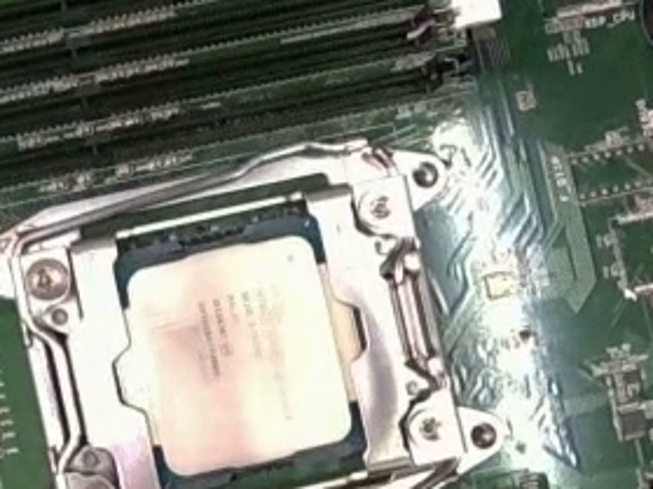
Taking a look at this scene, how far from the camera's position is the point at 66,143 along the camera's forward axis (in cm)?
18.6

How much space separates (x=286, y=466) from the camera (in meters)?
0.192

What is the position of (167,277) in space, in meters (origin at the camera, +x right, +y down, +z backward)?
(-0.032, 0.007, -0.184)

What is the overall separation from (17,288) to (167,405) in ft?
0.126

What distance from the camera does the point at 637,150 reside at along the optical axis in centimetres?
21.3

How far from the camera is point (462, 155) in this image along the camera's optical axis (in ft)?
0.674

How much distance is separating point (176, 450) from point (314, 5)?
0.096 m

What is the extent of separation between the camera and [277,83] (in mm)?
198

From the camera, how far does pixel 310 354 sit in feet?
0.619

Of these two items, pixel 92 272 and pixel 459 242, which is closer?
pixel 92 272

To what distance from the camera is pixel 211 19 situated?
19.4 centimetres

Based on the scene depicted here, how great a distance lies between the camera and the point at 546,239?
0.683ft

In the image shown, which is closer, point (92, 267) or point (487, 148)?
point (92, 267)

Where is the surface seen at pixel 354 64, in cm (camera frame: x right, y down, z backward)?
(0.5, -3.8, -20.0)

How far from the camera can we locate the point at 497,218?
20.6 centimetres

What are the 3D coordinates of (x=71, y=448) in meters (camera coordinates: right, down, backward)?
(-0.051, 0.041, -0.181)

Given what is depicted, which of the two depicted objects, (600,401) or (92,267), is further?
(600,401)

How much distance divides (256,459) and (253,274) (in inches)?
1.46

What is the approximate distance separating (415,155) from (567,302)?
4.5 cm

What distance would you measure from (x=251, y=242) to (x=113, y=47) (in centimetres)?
4.9

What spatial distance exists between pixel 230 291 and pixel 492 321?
57mm
